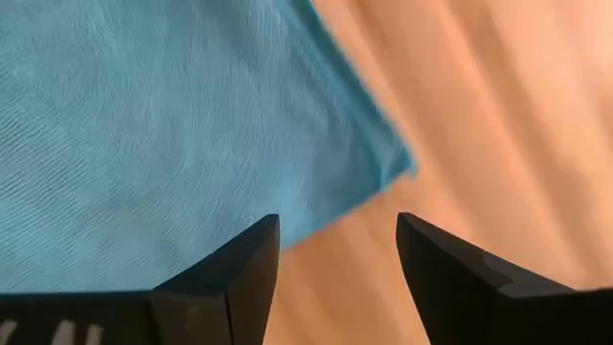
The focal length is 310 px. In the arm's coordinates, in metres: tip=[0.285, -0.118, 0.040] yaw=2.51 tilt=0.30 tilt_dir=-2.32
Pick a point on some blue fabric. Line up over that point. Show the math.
Blue fabric: at (192, 121)
Going straight down, the gripper lands at: (329, 203)
Gap right in the picture ≈ -0.067 m
Gap up in the picture ≈ 0.041 m
Picture right, in the arm's axes = (cos(yaw), sin(yaw)) = (cos(2.51), sin(2.51)) = (-0.807, 0.590)
Picture up, in the arm's axes = (-sin(yaw), cos(yaw)) = (-0.590, -0.807)
Move = gap right × picture right + gap up × picture up = -0.067 × (-0.807, 0.590) + 0.041 × (-0.590, -0.807) = (0.030, -0.073) m
New position = tip + move = (0.285, -0.118) + (0.030, -0.073) = (0.315, -0.191) m
Length of the move = √(0.030² + (-0.073)²) = 0.079 m
Already lined up (within 0.02 m)? 0.079 ≥ 0.02, so no
